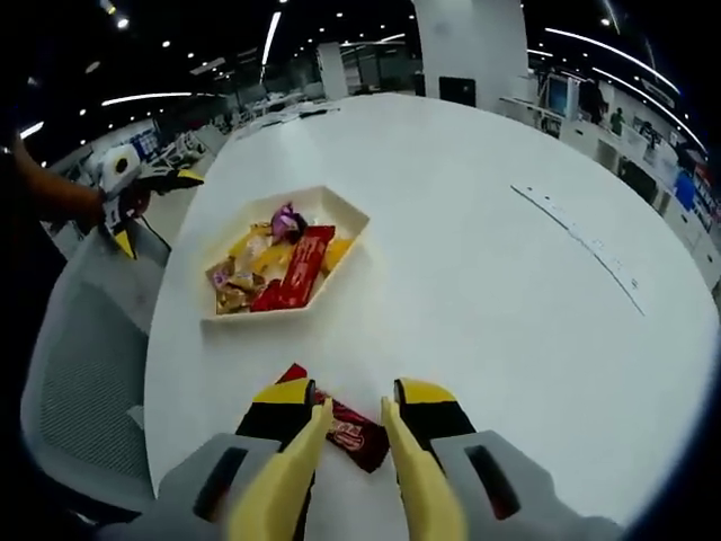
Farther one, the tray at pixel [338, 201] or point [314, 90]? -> Point [314, 90] is the more distant one.
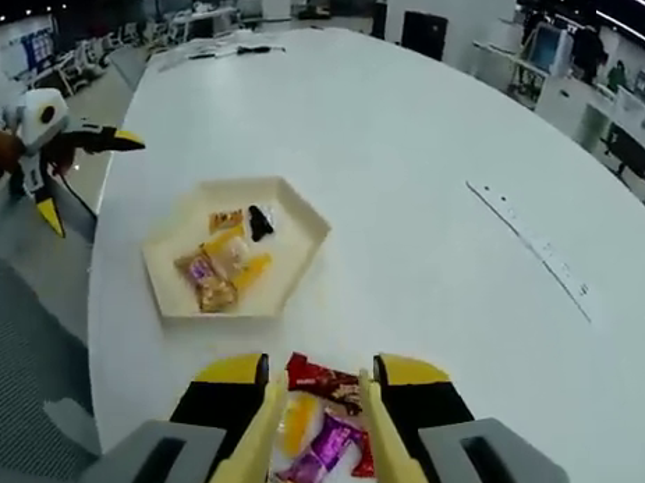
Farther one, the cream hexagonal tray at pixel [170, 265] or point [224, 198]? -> Point [224, 198] is the more distant one.
